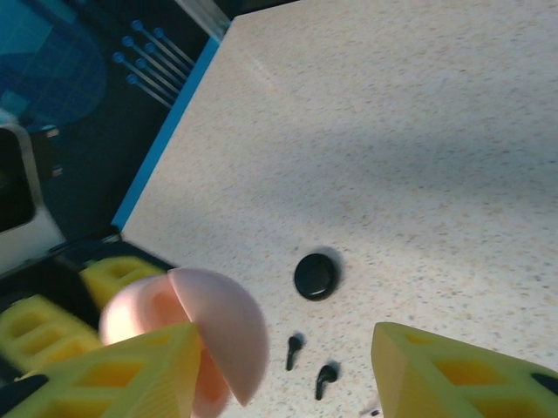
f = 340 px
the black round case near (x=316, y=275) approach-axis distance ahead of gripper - 21.0 cm
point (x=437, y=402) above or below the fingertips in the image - below
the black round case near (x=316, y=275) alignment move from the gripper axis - 3.3 cm to the right, 13.5 cm down
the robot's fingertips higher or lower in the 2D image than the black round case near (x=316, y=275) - lower
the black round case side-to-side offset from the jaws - 3.3 cm to the right
